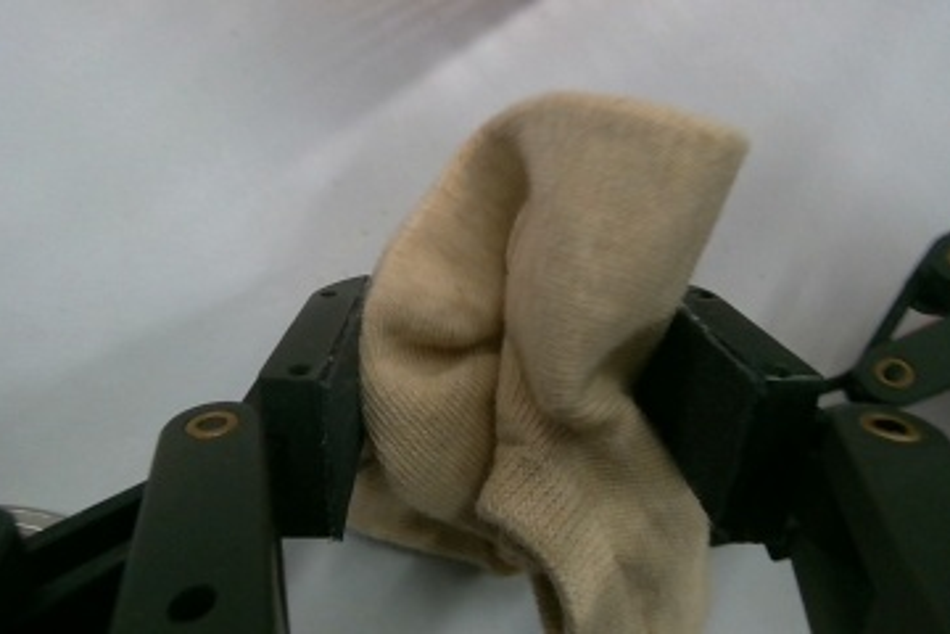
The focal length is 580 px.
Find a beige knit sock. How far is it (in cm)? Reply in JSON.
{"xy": [518, 479], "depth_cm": 7.7}
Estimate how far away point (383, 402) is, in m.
0.079
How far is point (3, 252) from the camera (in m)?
0.090
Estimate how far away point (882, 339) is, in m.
0.103
